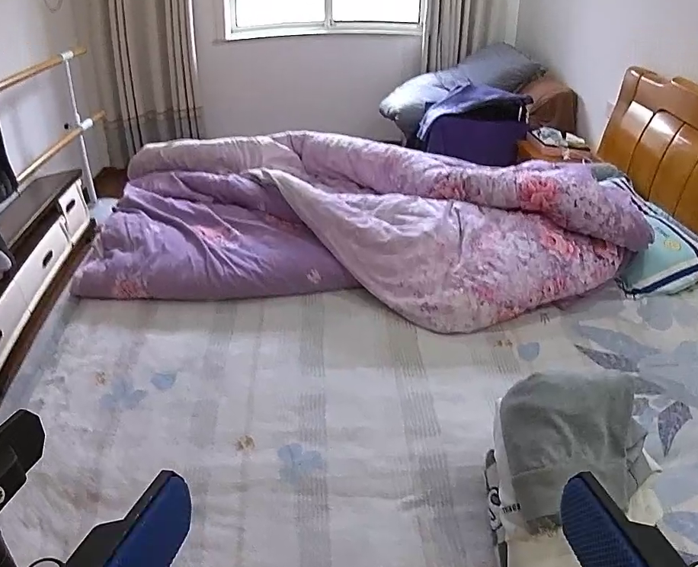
What's the distance to the bed located at (312, 536) from the camera position? Round it. around 2 feet
Could you estimate how far the grey garment located at (571, 430) is from the camera? Round it. around 2 feet
I want to know how far the grey garment located at (571, 430) is from the spot at pixel (4, 414). Round it. around 4 feet
Which sits in front relative to the camera, the spot at pixel (30, 58) or the spot at pixel (321, 70)? the spot at pixel (30, 58)
Distance of the spot at pixel (551, 110) from the lens? Round it. around 8 feet
Find which of the spot at pixel (127, 452) and the spot at pixel (345, 78) lies farther from the camera. the spot at pixel (345, 78)
By how much does the camera's distance to the spot at pixel (394, 149) exceed its distance to the spot at pixel (4, 414)? Round it. around 2 feet
how far away is the spot at pixel (127, 452) from the spot at pixel (345, 78)
Round it. around 10 feet
